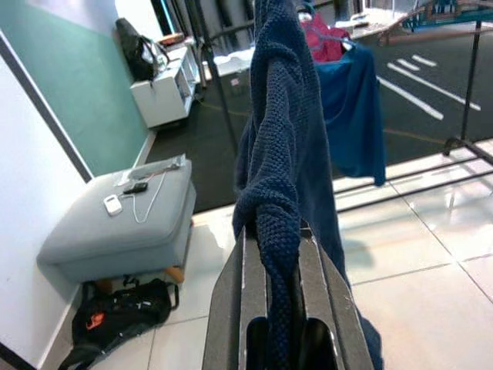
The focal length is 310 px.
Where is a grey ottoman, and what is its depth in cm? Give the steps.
Location: (116, 227)
Opposite edges: (53, 230), (192, 210)
Span in pixels = sqrt((192 - 53)^2 + (230 - 210)^2) = 140 px
Actual span: about 52.7 cm
Depth = focal length * actual span / span in pixels = 310 * 52.7 / 140 = 116.7 cm
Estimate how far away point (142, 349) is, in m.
1.05
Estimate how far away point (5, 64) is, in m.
1.17
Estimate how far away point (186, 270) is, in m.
1.29
